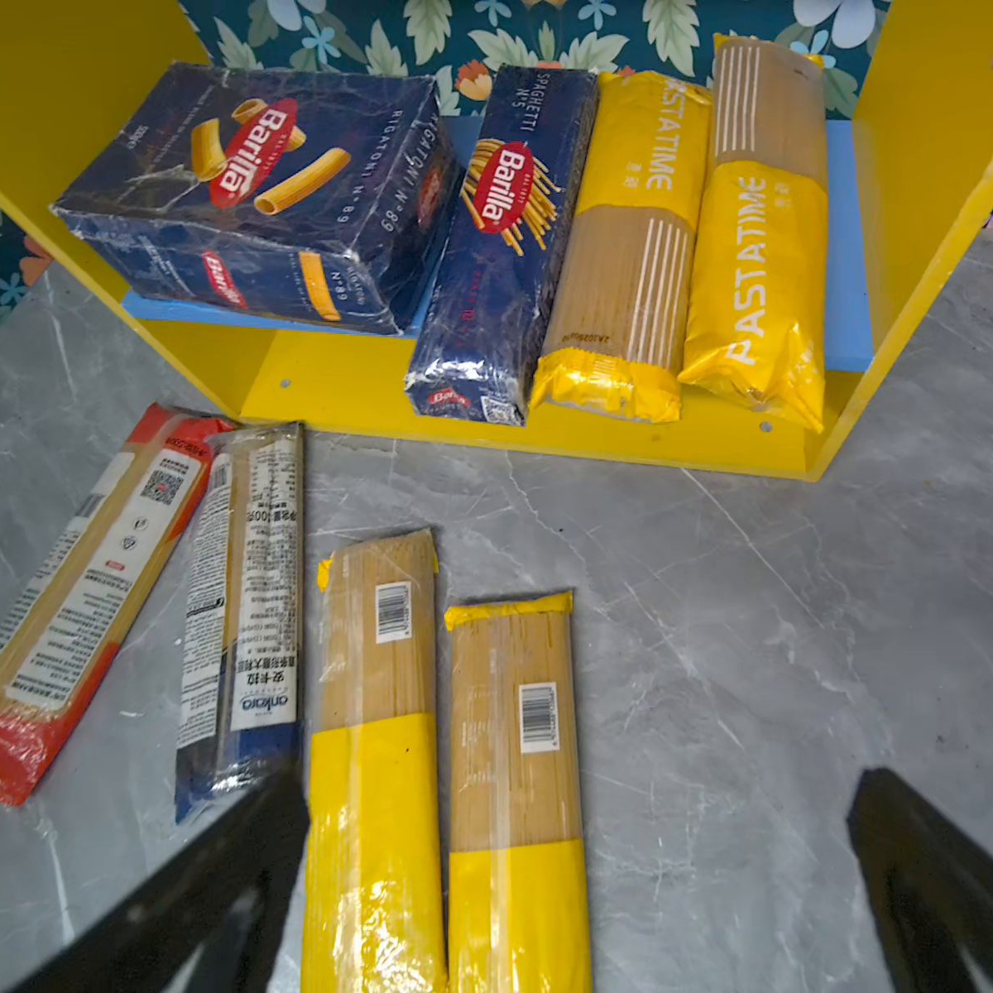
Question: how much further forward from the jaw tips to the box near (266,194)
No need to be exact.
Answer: approximately 29 centimeters

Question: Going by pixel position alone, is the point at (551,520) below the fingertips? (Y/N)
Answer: N

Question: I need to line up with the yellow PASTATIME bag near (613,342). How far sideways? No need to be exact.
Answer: right: 2 centimeters

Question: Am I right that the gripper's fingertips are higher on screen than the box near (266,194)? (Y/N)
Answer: N

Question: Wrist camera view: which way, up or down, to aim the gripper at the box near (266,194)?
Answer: up

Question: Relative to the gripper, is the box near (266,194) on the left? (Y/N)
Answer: Y

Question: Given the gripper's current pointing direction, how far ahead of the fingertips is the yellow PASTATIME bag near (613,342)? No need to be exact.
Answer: approximately 22 centimeters

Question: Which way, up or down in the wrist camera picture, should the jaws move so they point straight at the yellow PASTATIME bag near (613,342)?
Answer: up

